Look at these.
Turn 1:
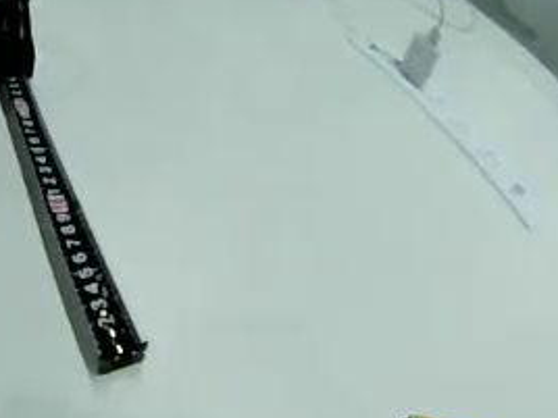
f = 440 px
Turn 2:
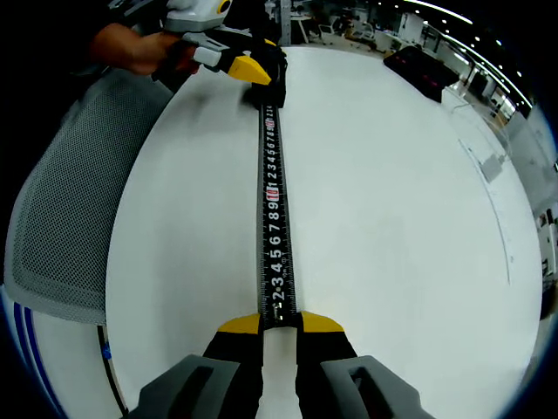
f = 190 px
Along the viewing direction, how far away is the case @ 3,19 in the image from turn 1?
260 mm

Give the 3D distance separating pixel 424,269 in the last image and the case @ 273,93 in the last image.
263 mm

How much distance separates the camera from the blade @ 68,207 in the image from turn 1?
231 mm

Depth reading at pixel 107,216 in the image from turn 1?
245 mm

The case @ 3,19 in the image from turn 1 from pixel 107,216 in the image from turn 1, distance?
179 mm

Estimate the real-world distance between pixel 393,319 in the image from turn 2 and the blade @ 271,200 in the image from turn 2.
145 mm

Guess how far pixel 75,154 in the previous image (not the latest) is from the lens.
265 mm

